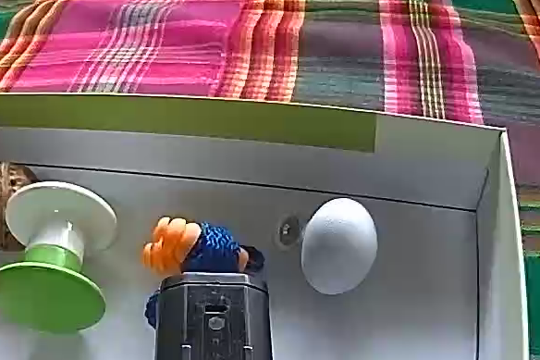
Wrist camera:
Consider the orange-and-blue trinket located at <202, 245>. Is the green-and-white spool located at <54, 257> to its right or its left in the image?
left

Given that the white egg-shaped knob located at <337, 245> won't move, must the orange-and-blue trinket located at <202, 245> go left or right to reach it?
right

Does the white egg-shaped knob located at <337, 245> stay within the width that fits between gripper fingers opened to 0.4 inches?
no

